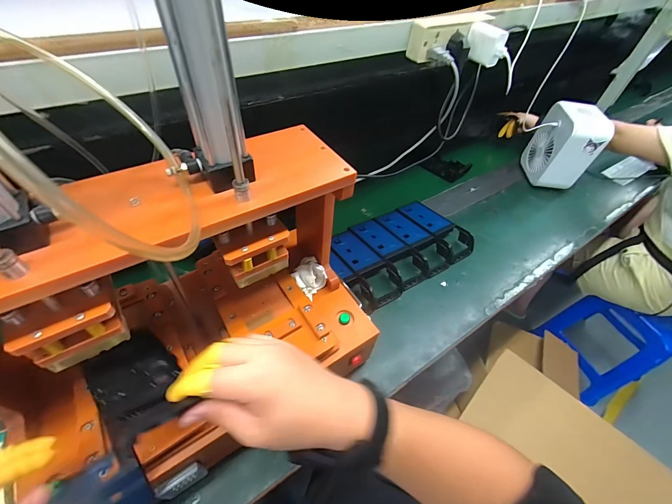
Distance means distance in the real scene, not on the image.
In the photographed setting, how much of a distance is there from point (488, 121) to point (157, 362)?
1304 millimetres

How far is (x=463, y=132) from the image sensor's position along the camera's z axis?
1.226 m

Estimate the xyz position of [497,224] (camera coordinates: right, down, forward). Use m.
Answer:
(0.464, -0.078, 0.892)

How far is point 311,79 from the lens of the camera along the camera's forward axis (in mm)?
1391

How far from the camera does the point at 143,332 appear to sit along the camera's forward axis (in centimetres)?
38.7

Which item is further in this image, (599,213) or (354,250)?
(599,213)

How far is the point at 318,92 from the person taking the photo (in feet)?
4.742

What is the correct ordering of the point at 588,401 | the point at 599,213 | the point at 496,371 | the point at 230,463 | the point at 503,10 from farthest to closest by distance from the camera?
the point at 588,401 > the point at 599,213 > the point at 496,371 > the point at 503,10 > the point at 230,463

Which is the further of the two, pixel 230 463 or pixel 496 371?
pixel 496 371

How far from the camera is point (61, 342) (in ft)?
0.903

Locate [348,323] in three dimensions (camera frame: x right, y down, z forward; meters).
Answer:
(0.020, 0.113, 0.490)

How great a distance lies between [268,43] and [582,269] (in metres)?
1.444

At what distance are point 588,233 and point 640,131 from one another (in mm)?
467

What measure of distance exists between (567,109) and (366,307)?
912 millimetres

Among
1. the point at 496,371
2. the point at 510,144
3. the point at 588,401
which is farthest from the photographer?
the point at 588,401

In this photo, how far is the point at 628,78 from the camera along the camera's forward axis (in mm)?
1288

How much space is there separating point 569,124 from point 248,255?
40.73 inches

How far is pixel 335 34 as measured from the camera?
425mm

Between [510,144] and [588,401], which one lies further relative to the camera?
[588,401]

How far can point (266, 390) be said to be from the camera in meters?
0.244

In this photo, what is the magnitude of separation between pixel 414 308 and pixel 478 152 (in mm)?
882

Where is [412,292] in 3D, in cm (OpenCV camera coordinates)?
(16.8, 8.9, 68.5)

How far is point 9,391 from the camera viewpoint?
0.330 meters
